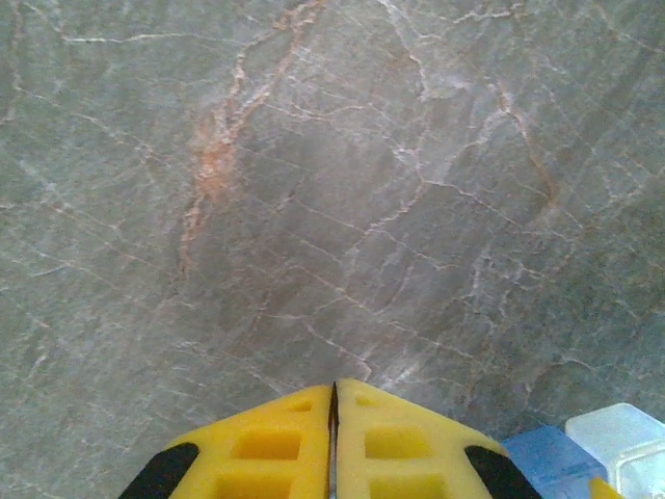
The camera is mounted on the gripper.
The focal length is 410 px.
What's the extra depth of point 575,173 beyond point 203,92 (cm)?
2.0 cm.
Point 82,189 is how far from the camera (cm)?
10.5 cm.
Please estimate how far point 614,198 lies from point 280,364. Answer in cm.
11.8 cm.
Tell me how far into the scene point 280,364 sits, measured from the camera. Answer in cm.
12.3 cm.
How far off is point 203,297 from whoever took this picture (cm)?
11.5 cm.
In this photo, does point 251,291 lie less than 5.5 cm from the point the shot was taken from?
No.
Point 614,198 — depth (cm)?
12.9 cm.
